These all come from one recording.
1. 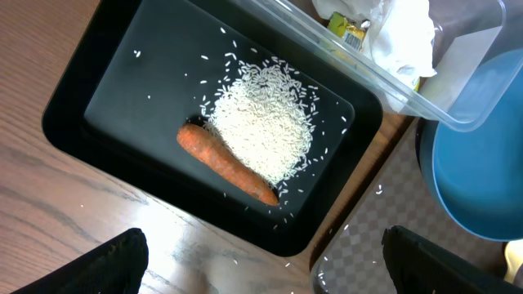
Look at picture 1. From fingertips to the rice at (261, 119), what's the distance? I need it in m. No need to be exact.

Approx. 0.20 m.

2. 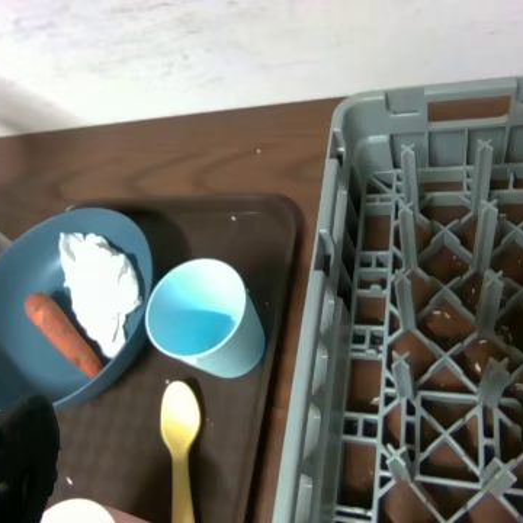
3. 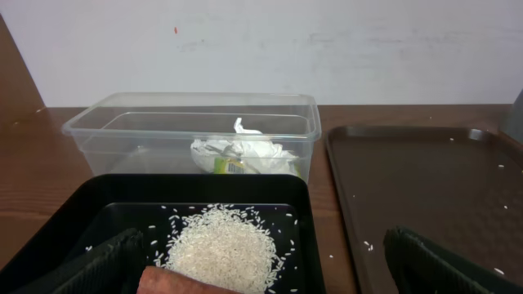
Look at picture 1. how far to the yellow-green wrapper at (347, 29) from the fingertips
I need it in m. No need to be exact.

Approx. 0.23 m.

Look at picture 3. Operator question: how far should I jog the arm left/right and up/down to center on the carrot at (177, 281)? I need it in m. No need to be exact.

Left: 0.07 m / down: 0.13 m.

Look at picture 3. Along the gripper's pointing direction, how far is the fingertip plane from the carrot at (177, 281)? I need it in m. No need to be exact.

Approx. 0.08 m.

